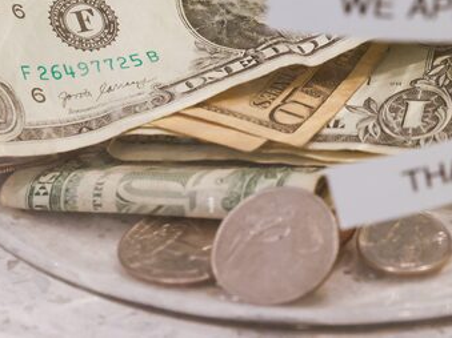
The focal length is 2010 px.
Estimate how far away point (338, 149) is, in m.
0.402
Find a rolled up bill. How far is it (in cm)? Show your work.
Location: (144, 188)
Endpoints: (0, 190), (318, 182)
Size in pixels = sqrt((318 - 0)^2 + (190 - 182)^2) = 318 px
Real size: about 6.2 cm
Distance from the camera = focal length * real size / size in pixels = 2010 * 6.2 / 318 = 39.2 cm
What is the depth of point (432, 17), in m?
0.351
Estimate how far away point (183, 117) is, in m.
0.407
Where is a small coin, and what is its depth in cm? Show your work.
Location: (276, 246)
Endpoints: (216, 281), (332, 214)
Size in pixels = sqrt((332 - 216)^2 + (281 - 214)^2) = 134 px
Real size: about 2.5 cm
Distance from the camera = focal length * real size / size in pixels = 2010 * 2.5 / 134 = 37.5 cm
